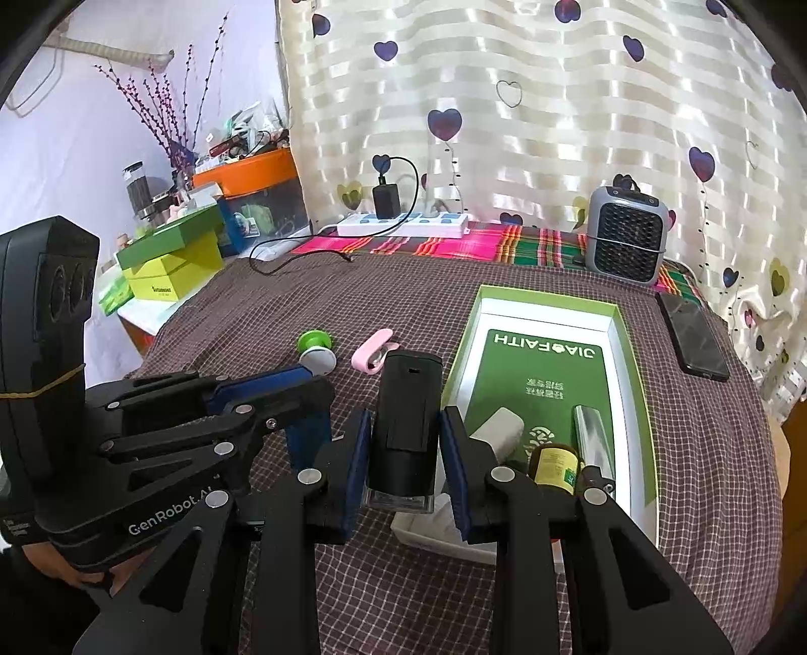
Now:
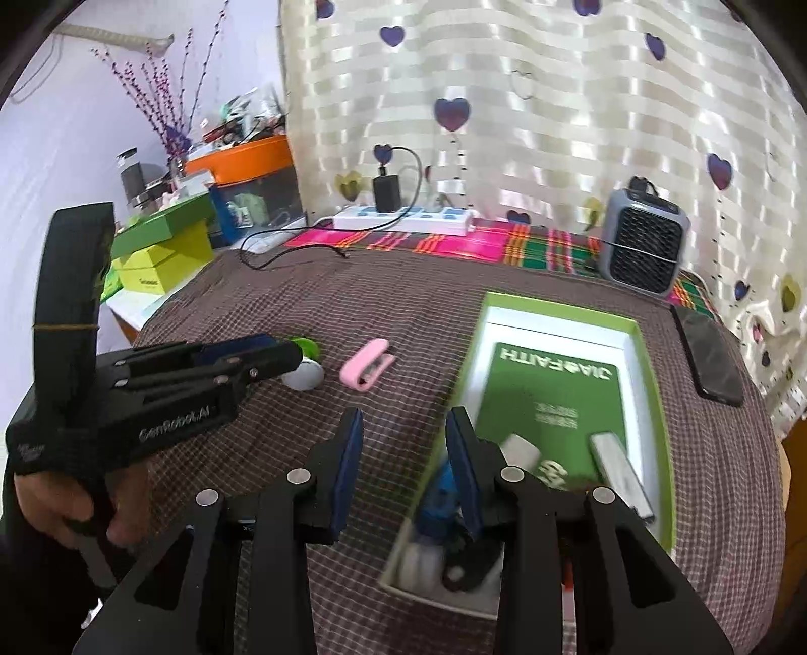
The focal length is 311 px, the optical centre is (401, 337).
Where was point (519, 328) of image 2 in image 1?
[511, 317]
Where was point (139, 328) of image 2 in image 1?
[154, 333]
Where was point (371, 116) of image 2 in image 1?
[370, 128]
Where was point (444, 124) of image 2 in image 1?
[437, 134]
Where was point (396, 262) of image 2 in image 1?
[398, 264]
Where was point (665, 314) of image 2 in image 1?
[649, 300]
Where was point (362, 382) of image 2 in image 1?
[371, 366]
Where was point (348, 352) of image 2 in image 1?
[357, 343]
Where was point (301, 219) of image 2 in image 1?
[306, 228]
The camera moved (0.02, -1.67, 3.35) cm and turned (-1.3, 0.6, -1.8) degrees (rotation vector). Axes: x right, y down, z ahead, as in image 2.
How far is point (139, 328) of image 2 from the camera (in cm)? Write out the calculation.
Same point in image 1: (154, 333)
Lens distortion: too large to triangulate
Depth ≈ 37.8 cm
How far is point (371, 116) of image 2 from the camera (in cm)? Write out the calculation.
Same point in image 1: (370, 128)
Lens distortion: too large to triangulate
Depth ≈ 49.9 cm
